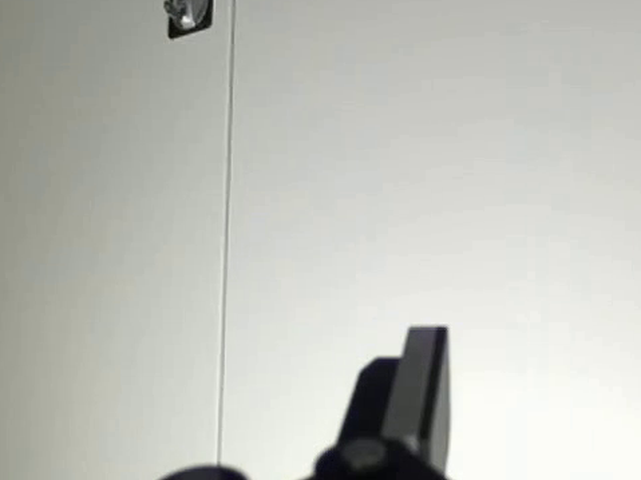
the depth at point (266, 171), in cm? 118.8
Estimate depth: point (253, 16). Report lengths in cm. 123.6
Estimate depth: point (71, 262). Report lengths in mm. 1433
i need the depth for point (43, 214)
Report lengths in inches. 58.8
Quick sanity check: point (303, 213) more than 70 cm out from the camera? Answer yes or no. yes
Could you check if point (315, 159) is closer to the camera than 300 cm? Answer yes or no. yes
